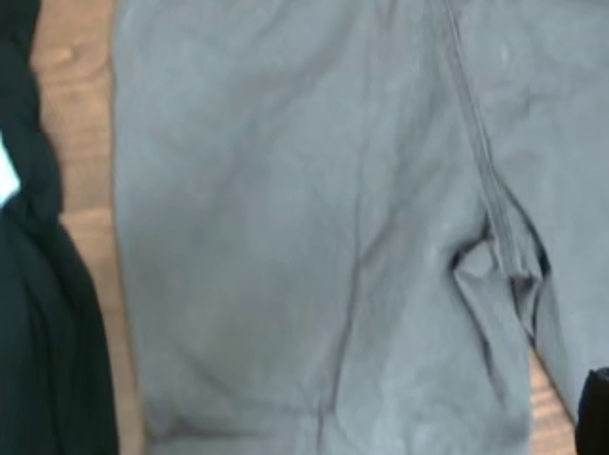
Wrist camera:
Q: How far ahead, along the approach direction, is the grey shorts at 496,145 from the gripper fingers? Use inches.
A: Close to 13.9 in.
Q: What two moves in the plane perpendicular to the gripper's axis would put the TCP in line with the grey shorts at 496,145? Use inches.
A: Aligning the claw with the grey shorts at 496,145 in gripper coordinates takes 6.1 in to the right and 4.4 in down.
